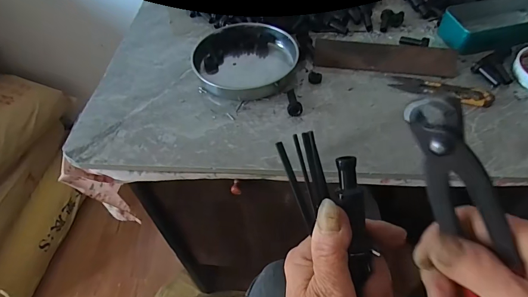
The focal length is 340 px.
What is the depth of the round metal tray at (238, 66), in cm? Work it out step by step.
Edges: (190, 61), (298, 61)
True size ~ 14.8 cm
Size in the image = 298 - 190 = 108 px
Distance = focal length * true size / size in the image = 340 * 14.8 / 108 = 46.6 cm
